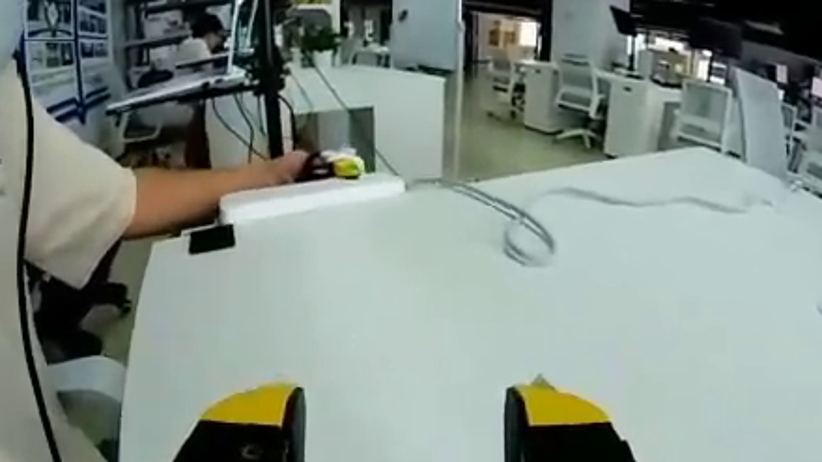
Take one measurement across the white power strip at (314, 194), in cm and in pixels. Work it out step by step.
True size ≈ 21.8 cm
Edge pixels: (221, 212), (400, 179)
Size in pixels = √((400 - 221)² + (212 - 179)²) = 182 px
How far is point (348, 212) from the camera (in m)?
0.435
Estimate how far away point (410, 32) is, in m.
2.629
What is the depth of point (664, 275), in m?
0.311
